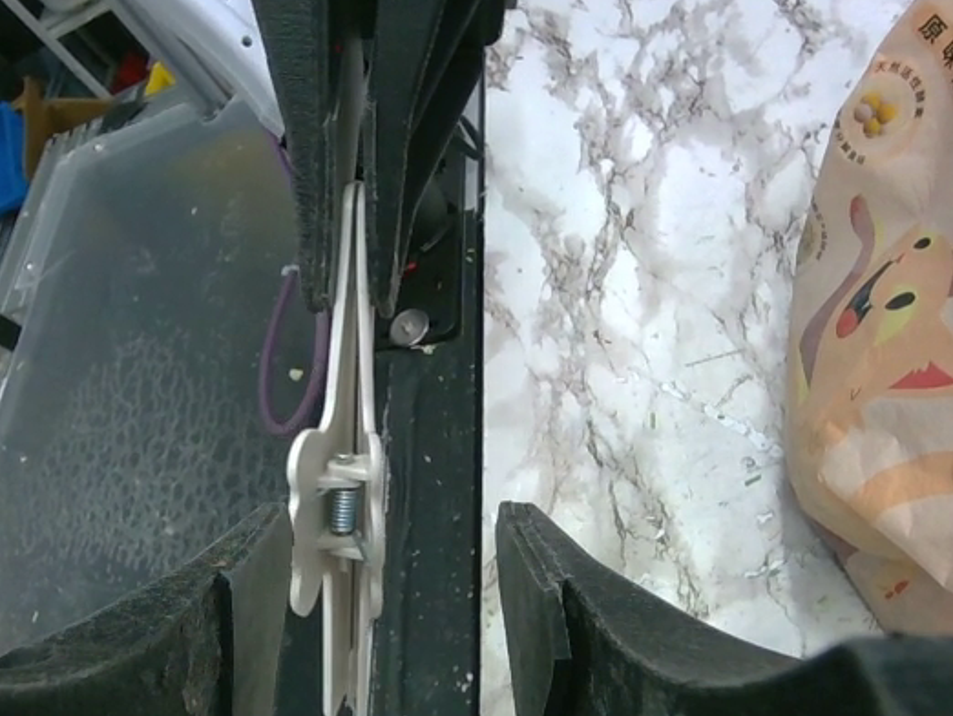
Reading the image from right to left, which do you come to first, the cartoon cat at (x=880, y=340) or the white clip?
Answer:
The cartoon cat
Starting a slow downward pan at the top of the picture, which would a viewer see before the other: the cartoon cat or the white clip?
Answer:
The cartoon cat
With x increasing rightward, is the step dx from the image centre to the cartoon cat positive?
Answer:
Yes
